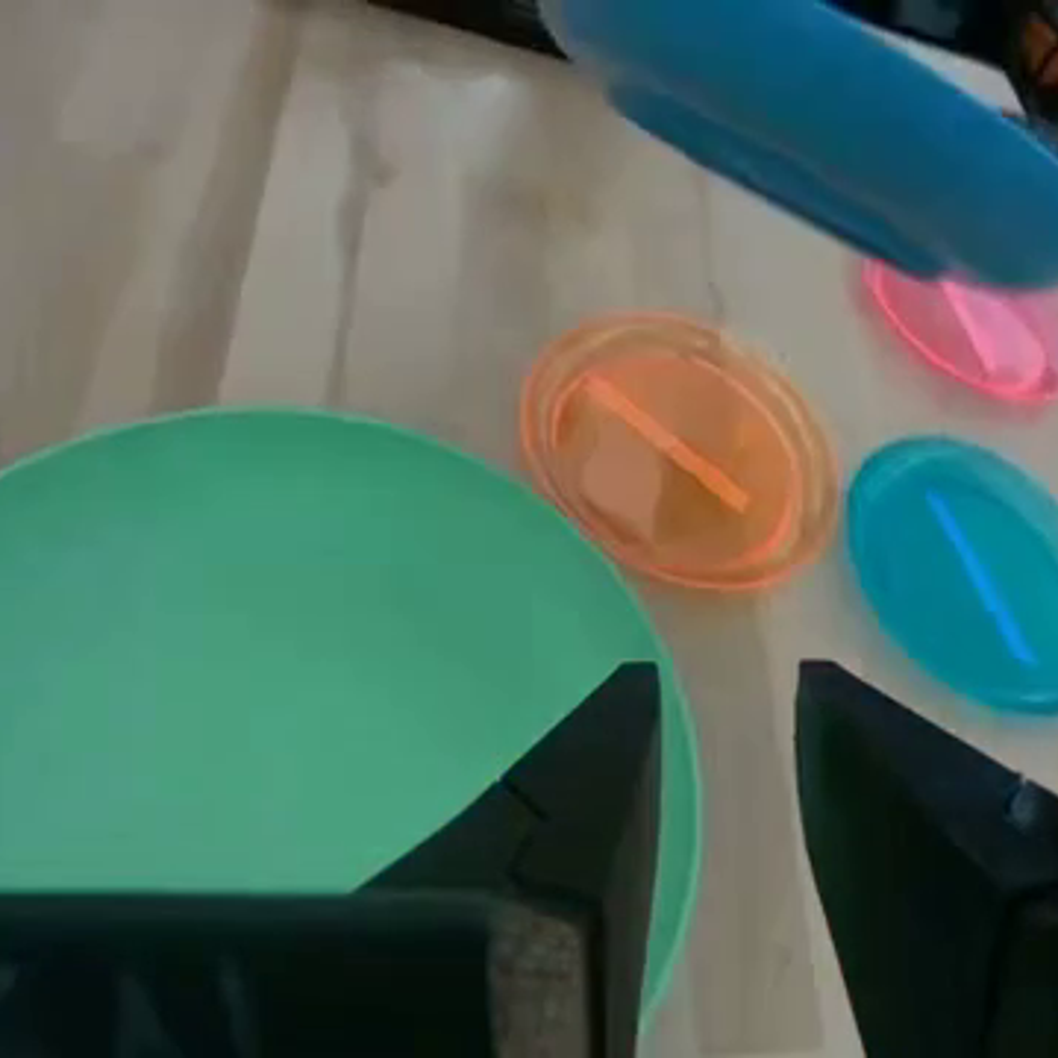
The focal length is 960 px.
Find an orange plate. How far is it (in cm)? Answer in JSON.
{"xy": [674, 445], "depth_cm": 45.3}
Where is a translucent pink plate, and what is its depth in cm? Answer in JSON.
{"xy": [994, 336], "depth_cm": 59.5}
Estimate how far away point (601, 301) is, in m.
0.493
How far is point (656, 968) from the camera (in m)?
0.276
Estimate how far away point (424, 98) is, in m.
0.535
